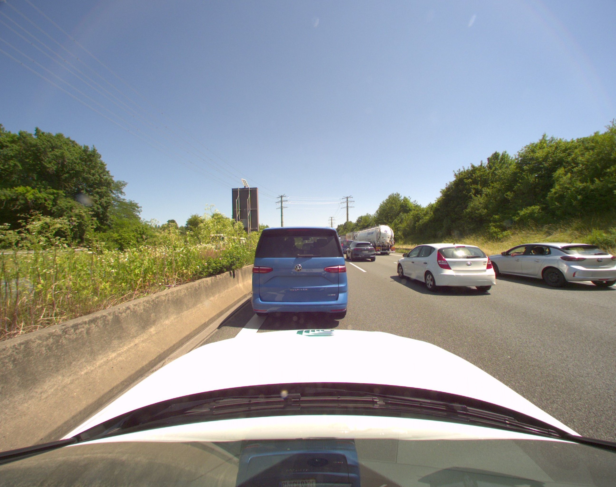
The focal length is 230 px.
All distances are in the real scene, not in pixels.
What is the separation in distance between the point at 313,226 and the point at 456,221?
119 ft

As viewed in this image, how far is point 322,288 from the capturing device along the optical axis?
13.7 ft

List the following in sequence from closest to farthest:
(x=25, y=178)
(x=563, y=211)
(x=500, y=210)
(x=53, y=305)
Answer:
1. (x=53, y=305)
2. (x=563, y=211)
3. (x=500, y=210)
4. (x=25, y=178)

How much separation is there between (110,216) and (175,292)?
206 ft

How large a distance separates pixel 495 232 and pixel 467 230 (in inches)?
231

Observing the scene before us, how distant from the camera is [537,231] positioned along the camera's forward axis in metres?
20.8

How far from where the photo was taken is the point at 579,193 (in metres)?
18.8

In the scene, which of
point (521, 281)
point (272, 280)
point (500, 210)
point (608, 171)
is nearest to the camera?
point (272, 280)

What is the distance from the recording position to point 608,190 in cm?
1739

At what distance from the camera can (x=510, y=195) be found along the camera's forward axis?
1006 inches

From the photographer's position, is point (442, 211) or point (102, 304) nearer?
point (102, 304)

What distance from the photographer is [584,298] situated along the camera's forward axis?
5.89 metres

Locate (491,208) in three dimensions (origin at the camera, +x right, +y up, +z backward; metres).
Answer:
(22.37, 4.10, -28.81)

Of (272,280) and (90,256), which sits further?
(272,280)

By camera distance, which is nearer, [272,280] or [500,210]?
[272,280]

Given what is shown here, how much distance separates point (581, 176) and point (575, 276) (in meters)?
20.5

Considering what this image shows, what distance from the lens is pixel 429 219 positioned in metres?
40.7

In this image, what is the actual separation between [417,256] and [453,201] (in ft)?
106

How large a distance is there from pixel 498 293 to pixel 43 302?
9.33 metres

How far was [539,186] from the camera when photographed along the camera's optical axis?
25.0 metres

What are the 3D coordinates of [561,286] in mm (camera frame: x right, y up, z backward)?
(7981, -1396, -7377)

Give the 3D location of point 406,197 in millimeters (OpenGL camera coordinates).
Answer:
(26070, 12288, -64050)

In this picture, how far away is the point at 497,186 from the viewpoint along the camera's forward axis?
97.3 feet
